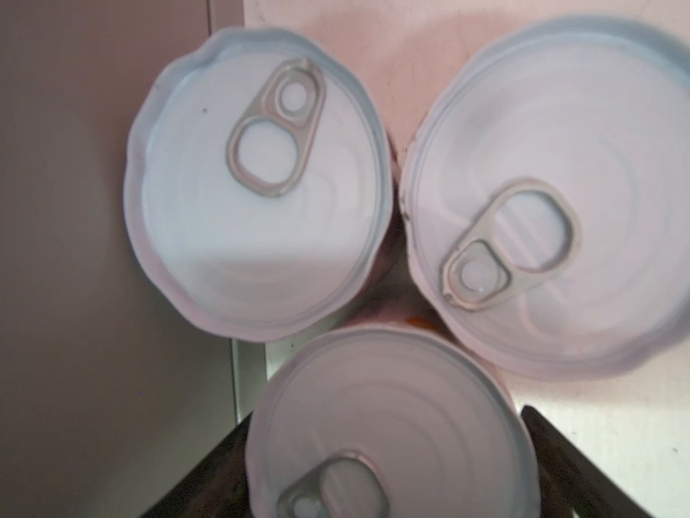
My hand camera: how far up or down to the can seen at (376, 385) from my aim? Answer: Up: 1.4 inches.
